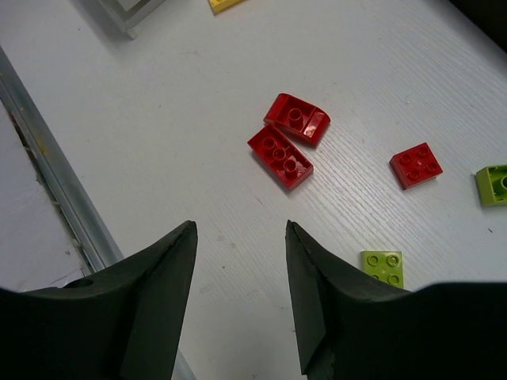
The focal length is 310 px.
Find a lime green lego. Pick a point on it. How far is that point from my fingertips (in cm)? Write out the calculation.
Where the fingertips would meet: pixel (240, 229), depth ≈ 14.9 cm
Lime green lego: pixel (489, 178), depth ≈ 26.0 cm
Forward = object depth − fingertip depth = 26.0 − 14.9 = 11.1 cm
Right of the fingertips ≈ 20.7 cm
Down from the fingertips ≈ -3.0 cm
Total distance = √(forward² + right² + down²) = √(11.1² + 20.7² + (-3.0)²) = 23.7 cm
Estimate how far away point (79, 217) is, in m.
0.368
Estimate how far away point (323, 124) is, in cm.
31.2
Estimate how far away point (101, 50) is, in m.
0.413
